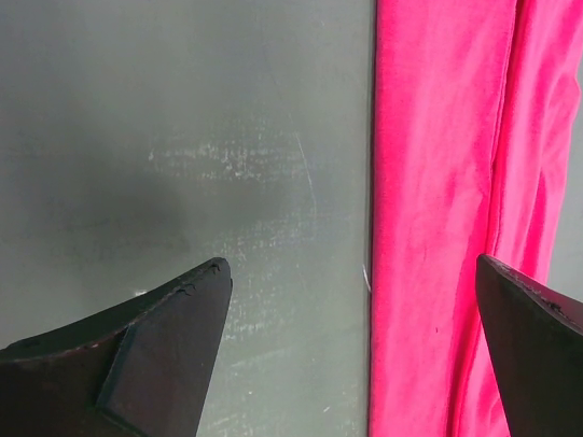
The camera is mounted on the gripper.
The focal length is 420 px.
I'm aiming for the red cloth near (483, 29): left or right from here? right
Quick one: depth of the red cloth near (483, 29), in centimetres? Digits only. 23.9
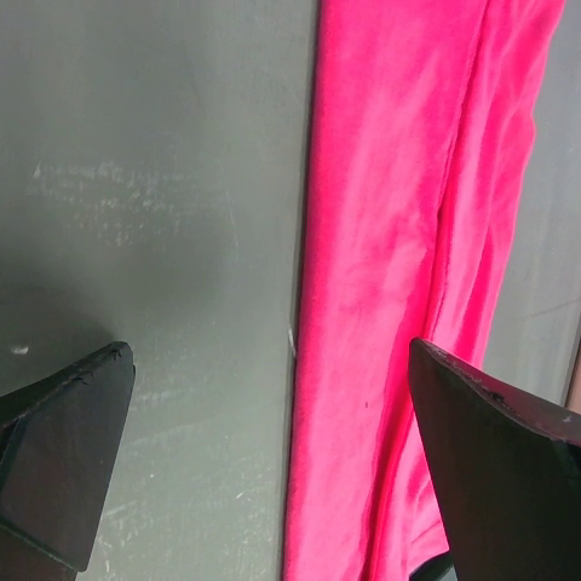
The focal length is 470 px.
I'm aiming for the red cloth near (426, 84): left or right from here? right
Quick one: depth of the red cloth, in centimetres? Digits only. 22.4
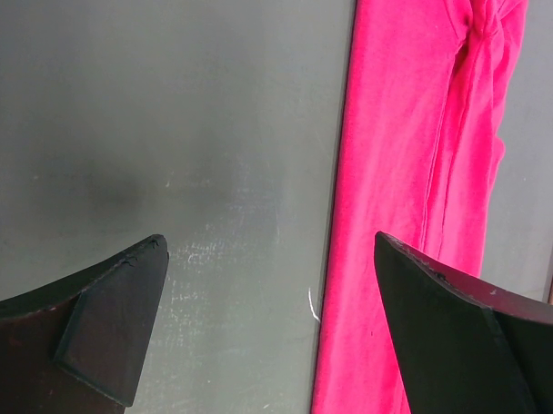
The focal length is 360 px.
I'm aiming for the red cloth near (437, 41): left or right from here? right
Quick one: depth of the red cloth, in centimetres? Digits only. 25.9
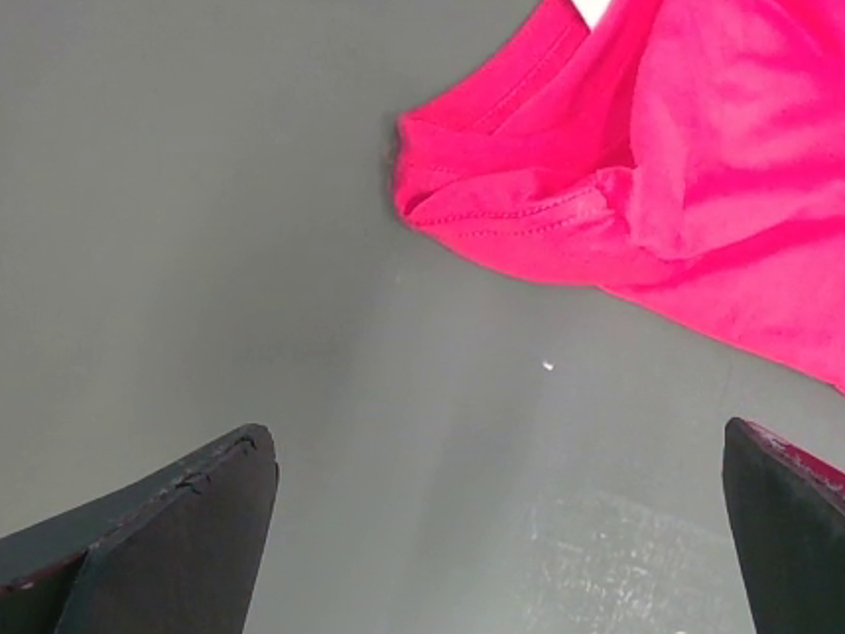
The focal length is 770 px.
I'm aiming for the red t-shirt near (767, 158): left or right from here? right
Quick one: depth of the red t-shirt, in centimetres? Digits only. 33.0
